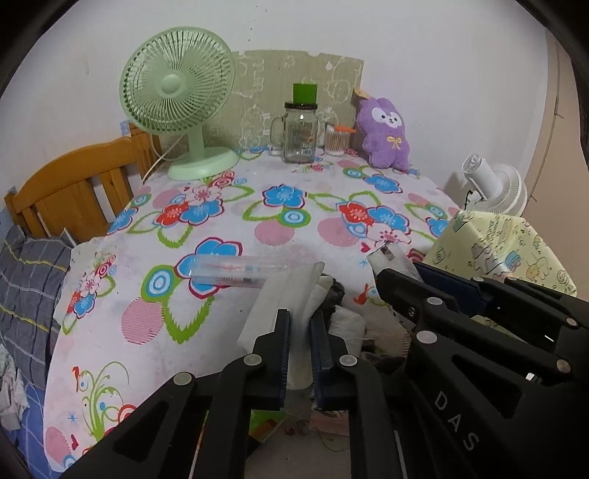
Operator: Depth of the spot at pixel (197,391) from the viewer? Tell me briefly.
Robot: The range from the camera to the spot at pixel (197,391) is 6.1cm.
Operator: Depth of the spot at pixel (228,332) from the viewer? Tell me briefly.
Robot: The range from the camera to the spot at pixel (228,332) is 19.3cm.
Operator: Depth of the spot at pixel (186,154) from the viewer? Tell me briefly.
Robot: The range from the camera to the spot at pixel (186,154) is 47.0cm.
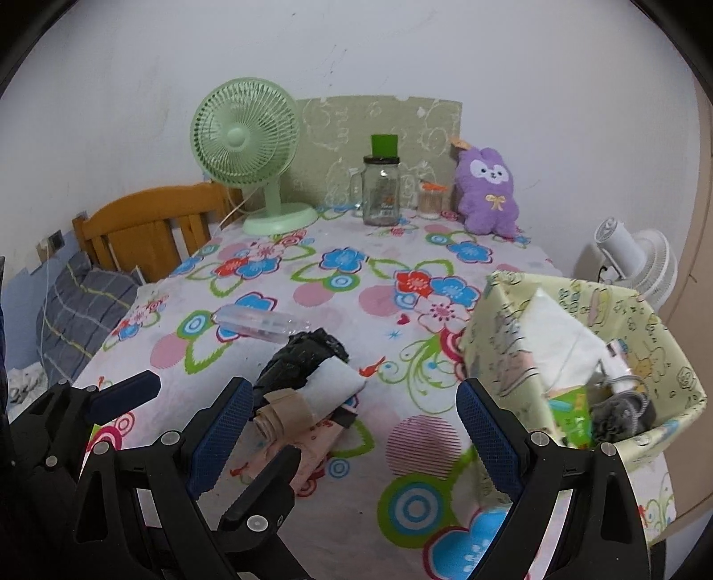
Operator: Depth of the spot at pixel (235,398) from the viewer? Tell me briefly.
Robot: The range from the camera to the spot at pixel (235,398) is 9.4cm.
Operator: Depth of the spot at pixel (240,502) from the viewer? Tell me briefly.
Robot: The range from the camera to the spot at pixel (240,502) is 7.1cm.
Operator: Depth of the spot at pixel (341,124) from the viewer? Tell me briefly.
Robot: The range from the camera to the spot at pixel (341,124) is 53.7cm.
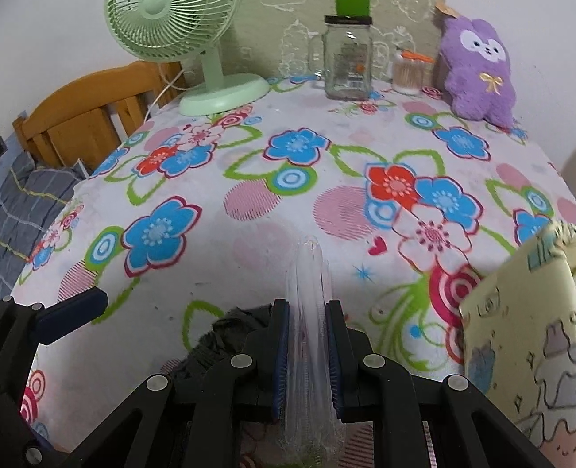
Operator: Depth of the spot at pixel (364,80) from the viewer? Tell me briefly.
Robot: The range from the camera to the spot at pixel (364,80) is 35.3cm.
Operator: Depth of the spot at pixel (266,298) from the viewer? Tell me briefly.
Robot: The range from the camera to the spot at pixel (266,298) is 17.9cm.
Operator: Depth of the spot at pixel (451,78) from the viewer? Tell me briefly.
Robot: The range from the camera to the spot at pixel (451,78) is 32.9cm.
